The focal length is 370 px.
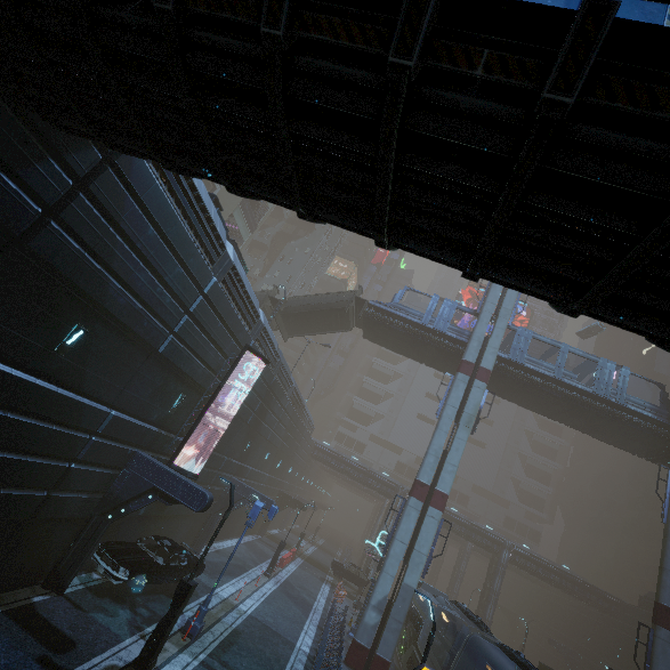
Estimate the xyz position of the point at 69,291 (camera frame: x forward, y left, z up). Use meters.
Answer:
(9.45, 6.84, 1.12)

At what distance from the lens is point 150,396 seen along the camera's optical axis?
14124mm

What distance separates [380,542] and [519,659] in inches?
545

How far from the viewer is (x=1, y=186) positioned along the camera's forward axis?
23.4ft

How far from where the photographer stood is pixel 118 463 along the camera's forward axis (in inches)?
537

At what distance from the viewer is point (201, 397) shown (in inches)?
680

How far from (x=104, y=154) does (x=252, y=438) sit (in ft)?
70.7

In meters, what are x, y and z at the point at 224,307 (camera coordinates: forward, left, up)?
(15.97, 4.83, 1.20)

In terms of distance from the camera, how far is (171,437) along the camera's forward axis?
16.3m

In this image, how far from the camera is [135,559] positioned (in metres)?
14.0

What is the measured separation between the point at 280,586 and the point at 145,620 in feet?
49.2

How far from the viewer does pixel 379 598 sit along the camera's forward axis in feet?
66.9

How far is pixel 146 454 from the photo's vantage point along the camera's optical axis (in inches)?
569

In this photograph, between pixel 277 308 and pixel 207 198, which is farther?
pixel 277 308

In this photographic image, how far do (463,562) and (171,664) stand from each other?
184 ft

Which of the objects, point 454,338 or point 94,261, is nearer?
point 94,261

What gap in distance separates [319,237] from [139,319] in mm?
51296

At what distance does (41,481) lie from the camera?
35.4ft

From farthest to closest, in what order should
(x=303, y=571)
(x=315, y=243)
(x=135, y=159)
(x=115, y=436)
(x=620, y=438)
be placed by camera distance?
(x=315, y=243) > (x=303, y=571) > (x=620, y=438) > (x=115, y=436) > (x=135, y=159)

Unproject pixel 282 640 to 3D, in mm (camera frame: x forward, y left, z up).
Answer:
(18127, 2596, -15135)

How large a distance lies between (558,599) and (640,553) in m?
21.4

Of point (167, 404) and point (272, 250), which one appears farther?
point (272, 250)

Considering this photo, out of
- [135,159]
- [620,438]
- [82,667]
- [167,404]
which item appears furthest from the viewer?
[620,438]
